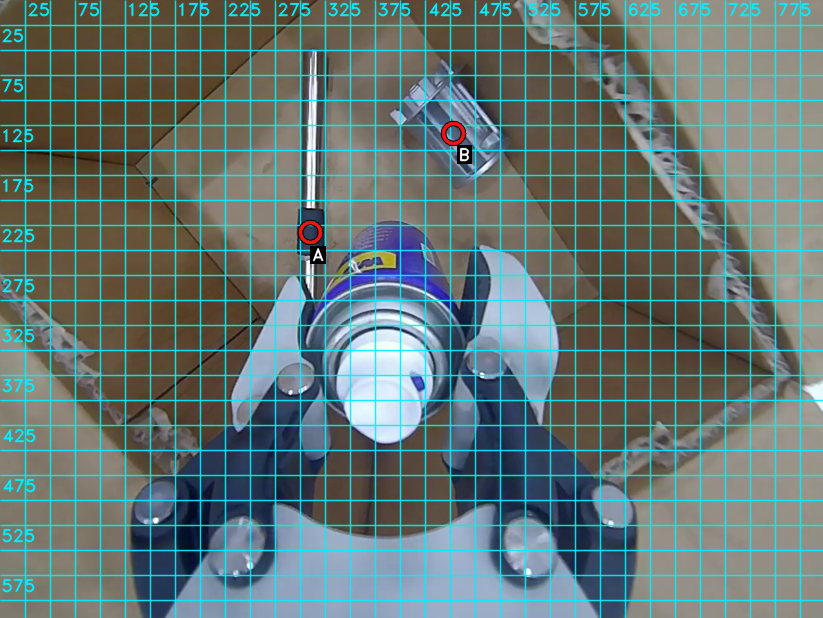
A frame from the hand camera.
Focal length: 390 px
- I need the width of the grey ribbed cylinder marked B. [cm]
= 4.3
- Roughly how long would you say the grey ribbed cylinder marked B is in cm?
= 6.9
